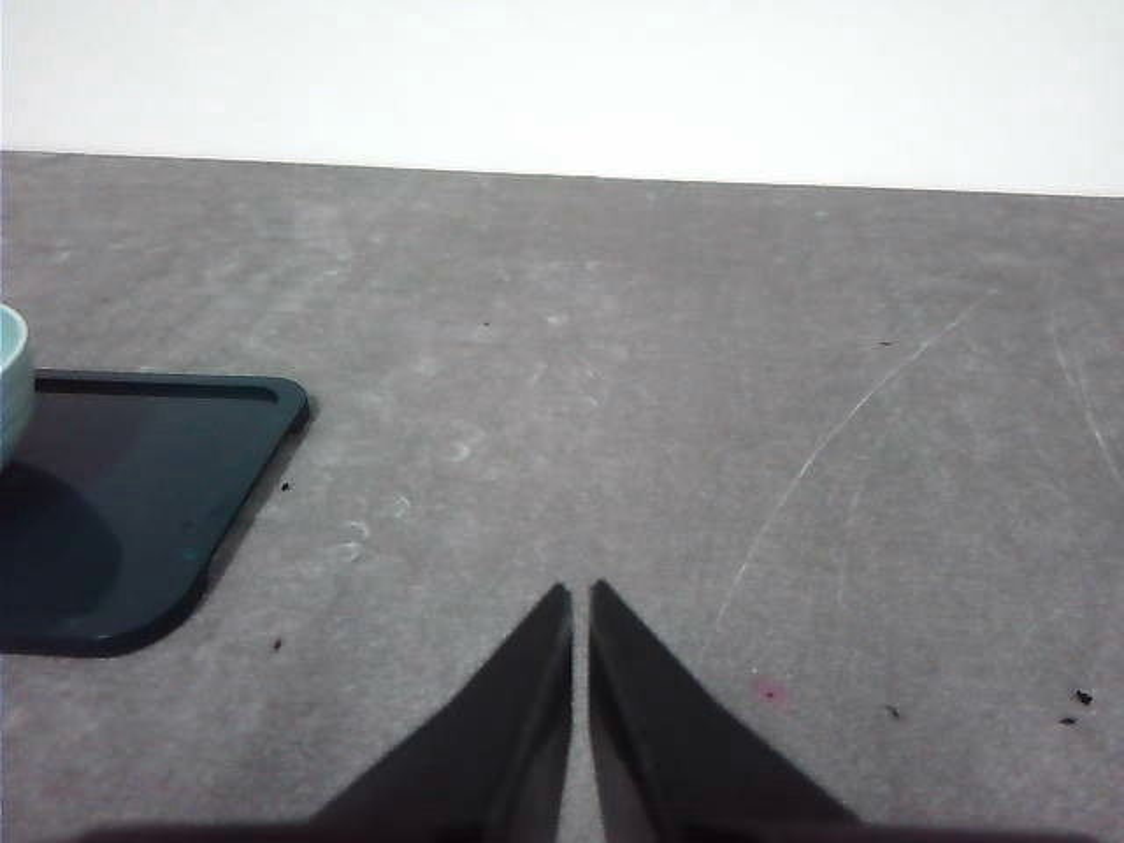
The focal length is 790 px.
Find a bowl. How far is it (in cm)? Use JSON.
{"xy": [18, 373], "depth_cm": 29.0}
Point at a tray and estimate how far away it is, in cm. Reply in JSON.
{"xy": [134, 469], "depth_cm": 32.8}
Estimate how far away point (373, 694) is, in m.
0.244
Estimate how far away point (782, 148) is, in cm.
66.6
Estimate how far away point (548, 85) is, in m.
0.651
